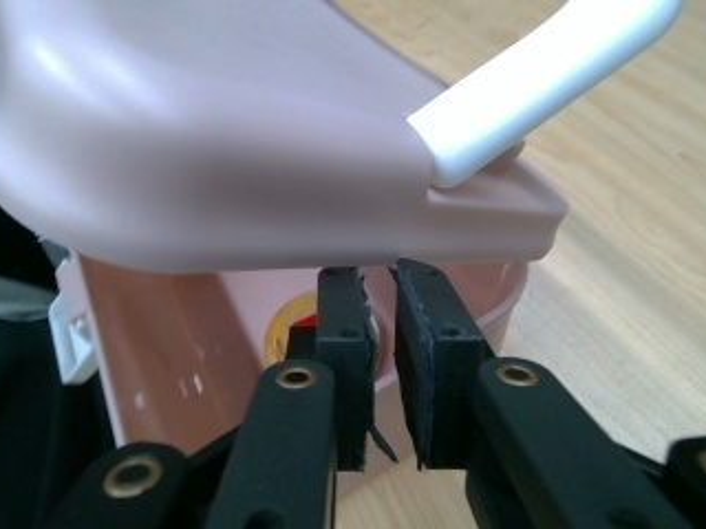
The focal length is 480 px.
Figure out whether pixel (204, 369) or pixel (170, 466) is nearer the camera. pixel (170, 466)
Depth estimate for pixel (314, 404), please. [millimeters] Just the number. 65
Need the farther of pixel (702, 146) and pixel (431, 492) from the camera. pixel (702, 146)
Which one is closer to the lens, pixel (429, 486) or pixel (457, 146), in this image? pixel (457, 146)
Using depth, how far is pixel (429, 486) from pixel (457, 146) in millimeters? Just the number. 207
